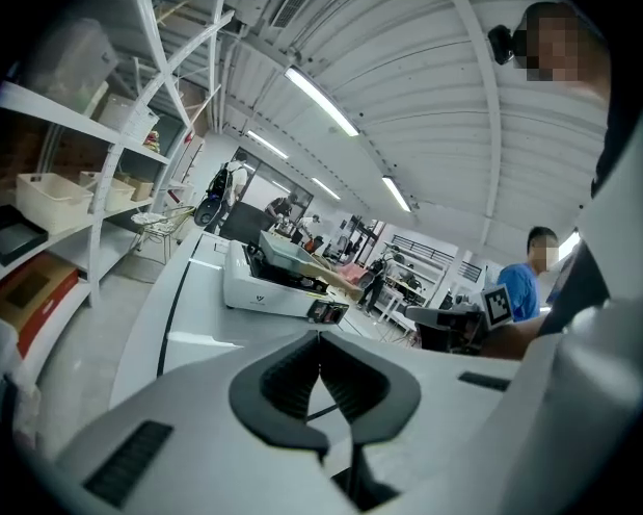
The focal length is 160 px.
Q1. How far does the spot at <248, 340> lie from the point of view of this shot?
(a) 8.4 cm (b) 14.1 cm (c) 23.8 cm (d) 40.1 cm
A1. c

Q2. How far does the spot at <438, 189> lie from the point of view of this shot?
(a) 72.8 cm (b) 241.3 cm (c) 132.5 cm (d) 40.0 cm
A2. b

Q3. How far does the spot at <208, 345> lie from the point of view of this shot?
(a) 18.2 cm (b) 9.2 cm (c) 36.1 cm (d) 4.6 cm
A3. a

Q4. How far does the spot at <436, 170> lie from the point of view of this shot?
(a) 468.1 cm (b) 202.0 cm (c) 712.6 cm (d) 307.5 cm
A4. b

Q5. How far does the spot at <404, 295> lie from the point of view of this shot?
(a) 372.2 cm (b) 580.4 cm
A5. a

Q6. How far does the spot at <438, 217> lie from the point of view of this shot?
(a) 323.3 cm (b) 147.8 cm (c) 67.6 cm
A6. a

